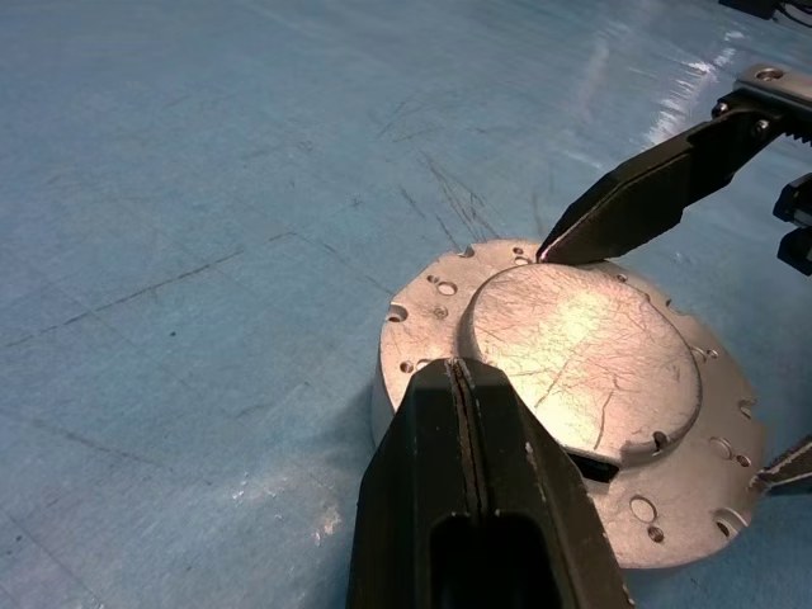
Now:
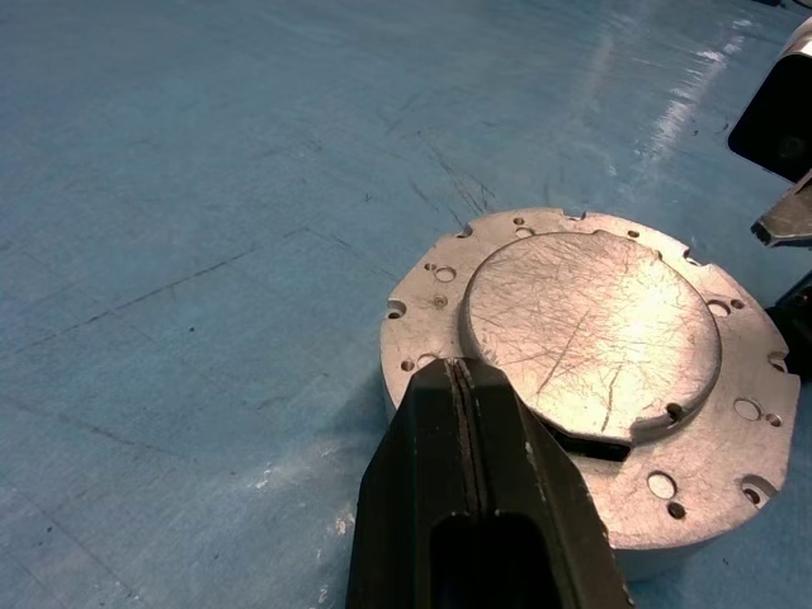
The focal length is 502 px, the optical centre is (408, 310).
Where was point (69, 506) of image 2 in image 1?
[40, 514]
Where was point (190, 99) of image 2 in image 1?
[180, 94]
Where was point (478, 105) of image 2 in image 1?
[471, 111]
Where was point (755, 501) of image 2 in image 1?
[726, 534]
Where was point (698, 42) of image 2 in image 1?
[690, 53]
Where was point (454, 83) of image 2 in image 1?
[448, 86]
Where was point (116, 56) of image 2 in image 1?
[104, 46]
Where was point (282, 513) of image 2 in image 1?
[257, 524]
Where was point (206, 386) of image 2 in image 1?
[185, 392]
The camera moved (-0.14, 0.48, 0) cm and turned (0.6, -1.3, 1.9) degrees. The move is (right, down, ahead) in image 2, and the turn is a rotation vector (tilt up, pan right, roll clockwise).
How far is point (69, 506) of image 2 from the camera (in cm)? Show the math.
In image 1: (40, 514)
Lens distortion: small
With the camera's turn undone = (40, 514) rotated by (-0.6, 1.3, -1.9) degrees = (63, 529)
Shift in y = 529 - 506 = 23 px
Pixels from centre = 529 - 310 = 219 px
Depth = (focal length * move down - pixels from centre * move ahead) / shift = (502 * 0.48 - 219 * 0) / 23 = (240.96 - 0) / 23 = 240.96 / 23 = 10.5 cm
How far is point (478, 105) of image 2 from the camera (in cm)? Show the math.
In image 1: (471, 111)
Lens distortion: small
With the camera's turn undone = (471, 111) rotated by (-0.6, 1.3, -1.9) degrees = (476, 114)
Shift in y = 114 - 105 = 9 px, too small to triangulate
Estimated depth ≈ 28.3 cm
